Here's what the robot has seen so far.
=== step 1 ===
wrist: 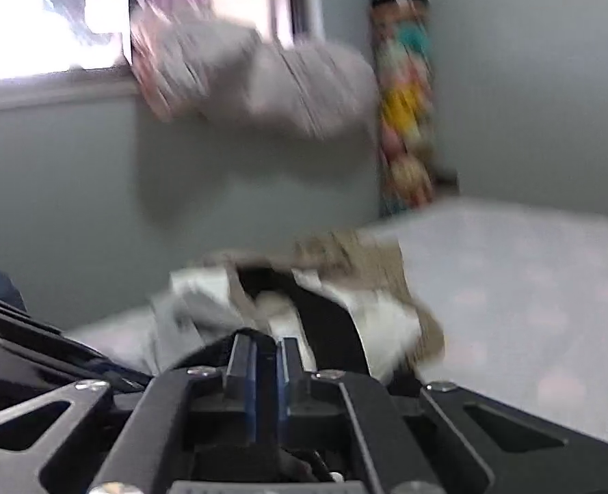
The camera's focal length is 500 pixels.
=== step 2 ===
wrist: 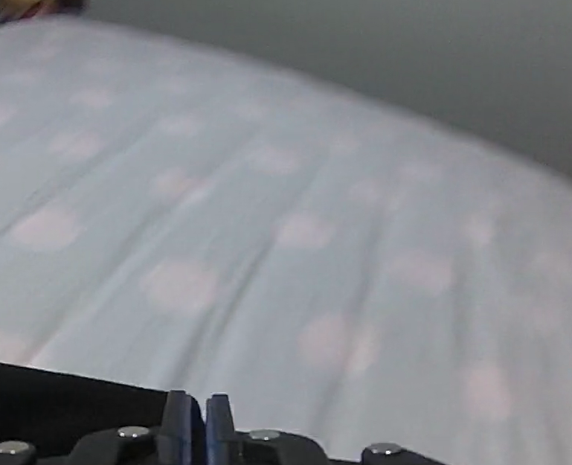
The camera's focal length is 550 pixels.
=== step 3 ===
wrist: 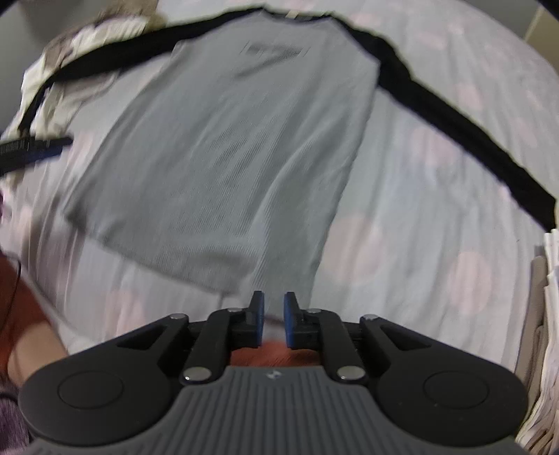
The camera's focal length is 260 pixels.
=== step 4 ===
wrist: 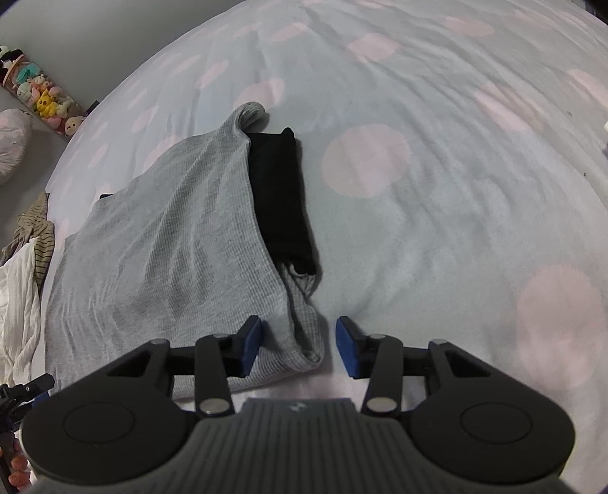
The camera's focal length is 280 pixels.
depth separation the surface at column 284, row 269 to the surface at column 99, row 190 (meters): 0.20
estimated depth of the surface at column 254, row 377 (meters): 0.13
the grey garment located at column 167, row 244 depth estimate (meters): 0.21
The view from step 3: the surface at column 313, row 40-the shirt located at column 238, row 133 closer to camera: shirt located at column 238, row 133
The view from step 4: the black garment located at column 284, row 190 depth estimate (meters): 0.19
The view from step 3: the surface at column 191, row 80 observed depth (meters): 0.32
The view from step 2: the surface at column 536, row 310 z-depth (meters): 0.60
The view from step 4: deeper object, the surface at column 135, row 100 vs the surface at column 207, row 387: surface at column 135, row 100
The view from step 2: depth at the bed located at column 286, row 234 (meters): 0.59
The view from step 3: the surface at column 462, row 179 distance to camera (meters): 0.25
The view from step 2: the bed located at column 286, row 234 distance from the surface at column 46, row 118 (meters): 0.37
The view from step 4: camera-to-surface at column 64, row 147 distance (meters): 1.35
